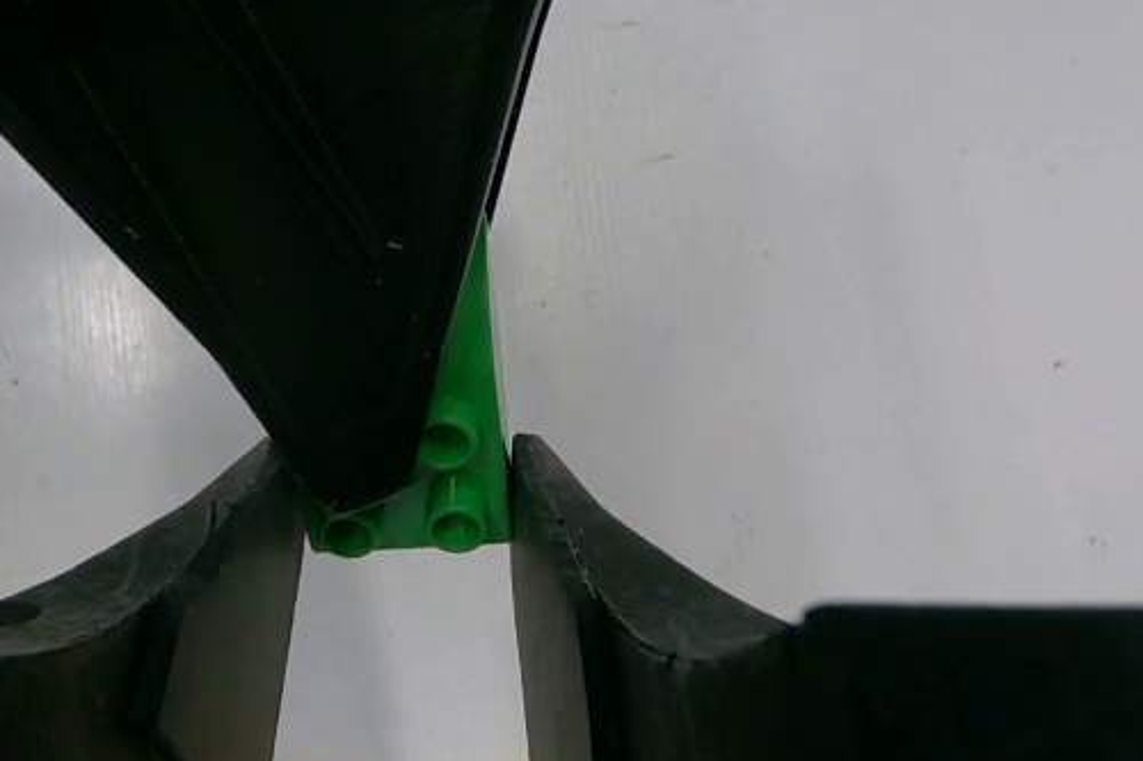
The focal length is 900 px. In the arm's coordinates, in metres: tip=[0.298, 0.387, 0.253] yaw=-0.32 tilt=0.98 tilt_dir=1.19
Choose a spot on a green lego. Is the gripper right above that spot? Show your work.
Green lego: at (453, 503)
Going straight down, the gripper lands at: (407, 451)
Gap right in the image: about 0.006 m
Gap up in the image: about -0.008 m
Image right, in the arm's axes = (cos(yaw), sin(yaw)) = (cos(-0.32), sin(-0.32)) = (0.949, -0.315)
Image up, in the arm's axes = (-sin(yaw), cos(yaw)) = (0.315, 0.949)
Move = gap right * image right + gap up * image up = 0.006 * (0.949, -0.315) + (-0.008) * (0.315, 0.949) = (0.003, -0.009) m
New position = tip + move = (0.298, 0.387) + (0.003, -0.009) = (0.301, 0.378) m
Distance to move = sqrt(0.003^2 + (-0.009)^2) = 0.009 m
Lined up (within 0.02 m)? 0.009 < 0.02, so yes
